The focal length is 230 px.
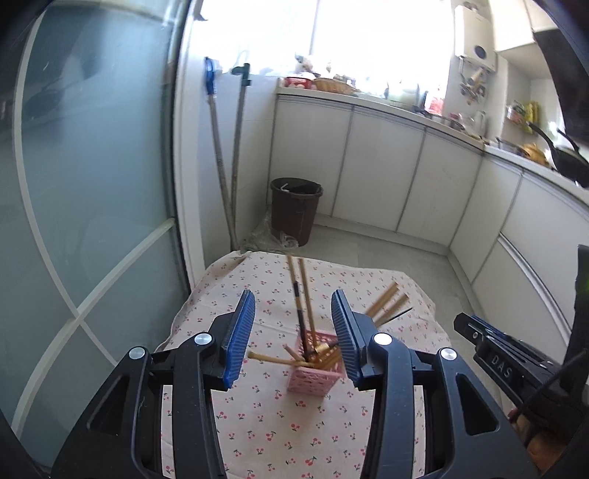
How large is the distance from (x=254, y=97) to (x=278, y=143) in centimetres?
37.2

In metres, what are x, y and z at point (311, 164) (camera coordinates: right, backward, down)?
(0.093, -1.173, -0.408)

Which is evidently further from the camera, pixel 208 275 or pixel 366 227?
pixel 366 227

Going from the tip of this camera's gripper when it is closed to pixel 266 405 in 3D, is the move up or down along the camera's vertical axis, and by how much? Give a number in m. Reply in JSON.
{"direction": "down", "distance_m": 0.227}

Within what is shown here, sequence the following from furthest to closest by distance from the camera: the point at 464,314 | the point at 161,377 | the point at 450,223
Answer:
the point at 450,223
the point at 464,314
the point at 161,377

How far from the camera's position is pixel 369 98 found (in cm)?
131.9

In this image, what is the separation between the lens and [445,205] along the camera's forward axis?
42.97 inches

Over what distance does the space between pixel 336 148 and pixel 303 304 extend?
2.956ft

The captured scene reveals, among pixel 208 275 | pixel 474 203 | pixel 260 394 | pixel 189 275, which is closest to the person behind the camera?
pixel 260 394

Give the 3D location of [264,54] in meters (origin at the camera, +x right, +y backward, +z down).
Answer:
(-0.128, -0.720, -0.792)

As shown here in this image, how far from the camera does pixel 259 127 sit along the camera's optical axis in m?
0.942

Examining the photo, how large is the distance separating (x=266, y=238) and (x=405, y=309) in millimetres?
722

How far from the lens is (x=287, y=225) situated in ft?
3.536

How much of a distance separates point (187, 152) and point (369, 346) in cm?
41.1

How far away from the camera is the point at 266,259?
618 millimetres

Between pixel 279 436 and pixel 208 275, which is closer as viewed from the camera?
pixel 279 436

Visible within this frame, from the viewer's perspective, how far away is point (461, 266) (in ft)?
3.429

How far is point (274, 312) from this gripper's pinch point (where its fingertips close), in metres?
0.357

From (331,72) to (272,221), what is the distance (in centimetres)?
123.9

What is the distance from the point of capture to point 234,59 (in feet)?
1.773

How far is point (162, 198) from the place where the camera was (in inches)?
13.61

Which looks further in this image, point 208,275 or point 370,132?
point 370,132

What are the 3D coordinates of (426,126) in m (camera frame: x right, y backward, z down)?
(0.680, -0.920, -0.585)

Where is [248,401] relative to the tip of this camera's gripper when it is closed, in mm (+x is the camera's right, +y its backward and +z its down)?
(-73, -162, 223)

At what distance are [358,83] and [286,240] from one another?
1.296m

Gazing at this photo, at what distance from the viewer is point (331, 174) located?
3.864 ft

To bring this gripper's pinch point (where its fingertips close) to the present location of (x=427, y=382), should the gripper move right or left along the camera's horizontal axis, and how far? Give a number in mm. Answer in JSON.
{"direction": "right", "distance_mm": 50}
